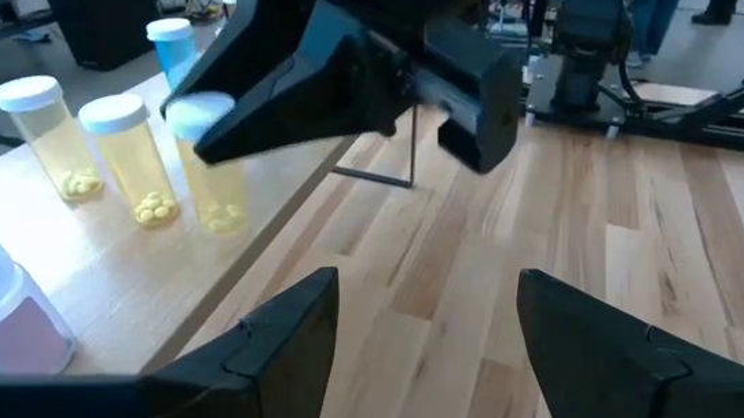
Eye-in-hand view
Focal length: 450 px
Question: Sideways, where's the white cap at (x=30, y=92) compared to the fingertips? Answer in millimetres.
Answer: left by 186mm

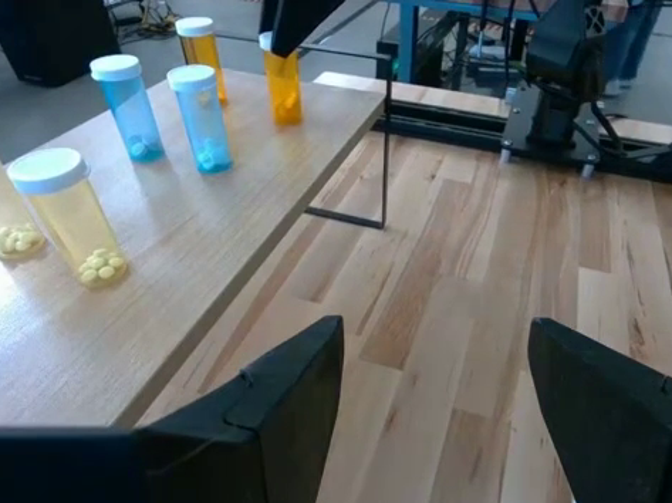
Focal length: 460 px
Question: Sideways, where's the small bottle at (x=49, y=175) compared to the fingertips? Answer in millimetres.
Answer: left by 154mm

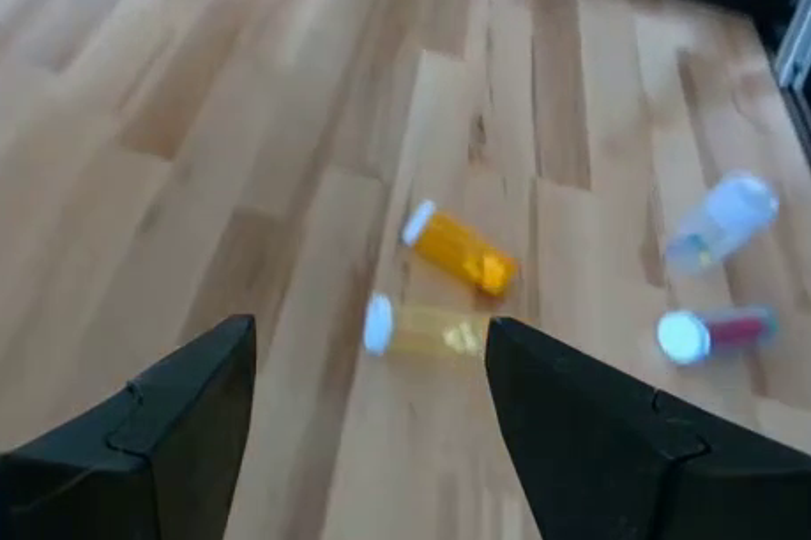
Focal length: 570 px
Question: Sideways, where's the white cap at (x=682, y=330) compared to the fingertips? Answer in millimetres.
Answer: right by 181mm

